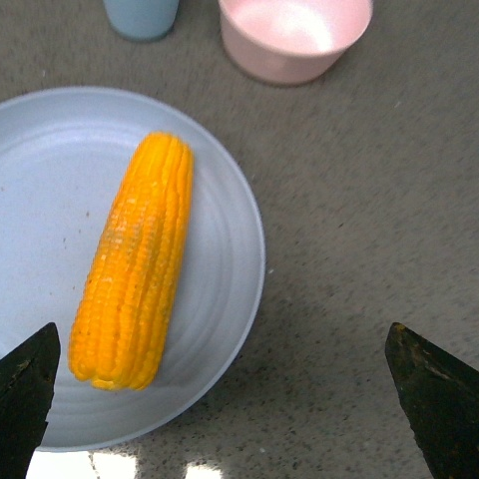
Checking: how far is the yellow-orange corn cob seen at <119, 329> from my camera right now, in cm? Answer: about 19.4 centimetres
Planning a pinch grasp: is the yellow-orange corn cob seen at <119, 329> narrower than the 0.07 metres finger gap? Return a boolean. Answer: true
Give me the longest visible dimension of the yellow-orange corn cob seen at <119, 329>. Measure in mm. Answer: about 151 millimetres
